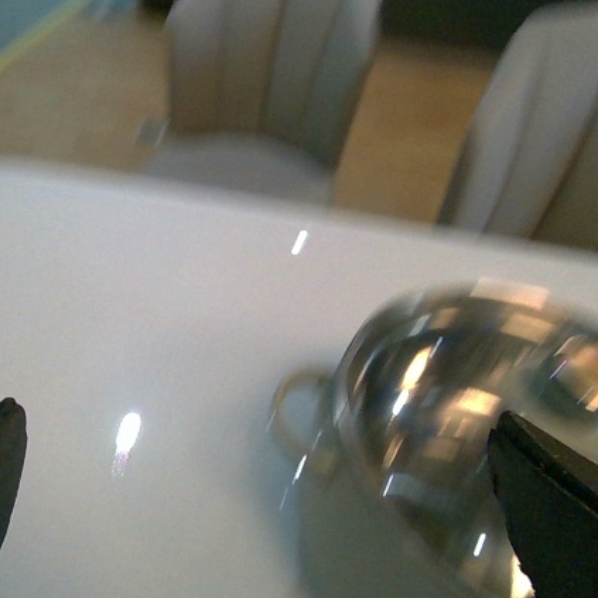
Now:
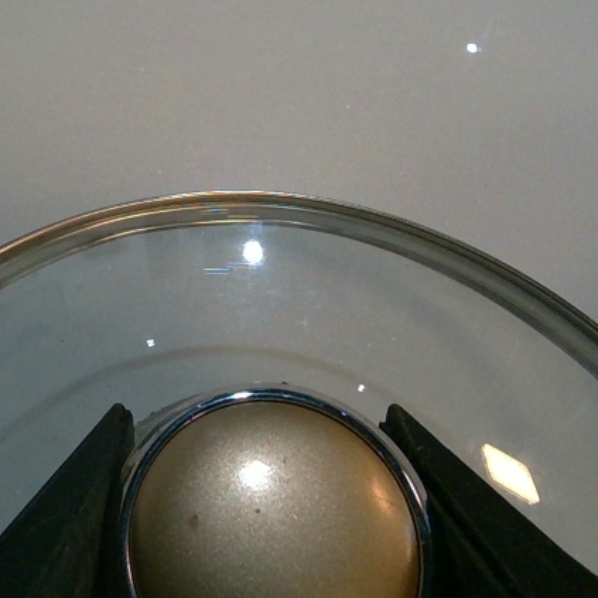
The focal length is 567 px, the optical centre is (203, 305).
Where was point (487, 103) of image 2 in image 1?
[174, 316]
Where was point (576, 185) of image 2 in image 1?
[213, 352]
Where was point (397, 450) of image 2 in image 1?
on the gripper
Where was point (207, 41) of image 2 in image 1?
[28, 297]
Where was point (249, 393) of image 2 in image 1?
moved
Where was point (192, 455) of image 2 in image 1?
moved
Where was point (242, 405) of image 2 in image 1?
moved
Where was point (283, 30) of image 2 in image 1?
[70, 287]
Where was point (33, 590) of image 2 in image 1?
on the gripper
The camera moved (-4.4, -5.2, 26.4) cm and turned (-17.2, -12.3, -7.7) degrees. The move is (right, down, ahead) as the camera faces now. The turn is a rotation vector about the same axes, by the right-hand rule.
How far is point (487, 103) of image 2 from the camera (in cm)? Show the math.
Match in image 1: (174, 316)
Lens distortion: small
Without the rotation = (174, 316) rotated by (17.2, 12.3, 7.7) degrees = (309, 145)
Parallax in x = 309 - 487 = -178 px
Pixels from centre = 309 - 203 = 106 px
Depth = (focal length · move right - pixels from centre · move ahead) / parallax = (567 · (-4.4) - 106 · 26.4) / (-178) = (-2494.8 - 2798.4) / (-178) = -5293.2 / (-178) = 29.7 cm
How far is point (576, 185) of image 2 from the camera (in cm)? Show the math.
Match in image 1: (213, 352)
Lens distortion: small
Without the rotation = (213, 352) rotated by (17.2, 12.3, 7.7) degrees = (344, 188)
Parallax in x = 344 - 576 = -232 px
Pixels from centre = 344 - 203 = 141 px
Depth = (focal length · move right - pixels from centre · move ahead) / parallax = (567 · (-4.4) - 141 · 26.4) / (-232) = (-2494.8 - 3722.4) / (-232) = -6217.2 / (-232) = 26.8 cm
